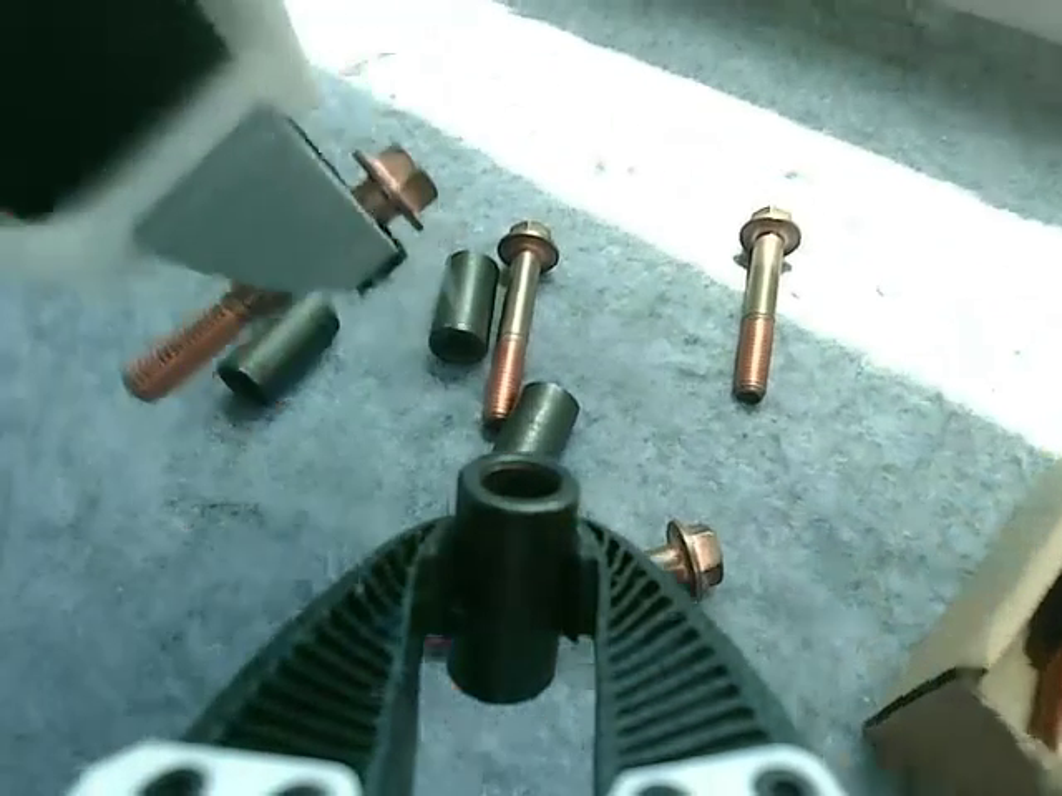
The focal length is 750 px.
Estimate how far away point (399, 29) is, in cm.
34.1
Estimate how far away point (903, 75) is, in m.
0.34
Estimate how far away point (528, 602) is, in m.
0.11
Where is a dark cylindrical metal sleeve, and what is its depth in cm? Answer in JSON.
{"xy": [458, 339], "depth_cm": 22.1}
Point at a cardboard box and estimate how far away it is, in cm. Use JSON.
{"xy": [949, 733], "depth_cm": 14.9}
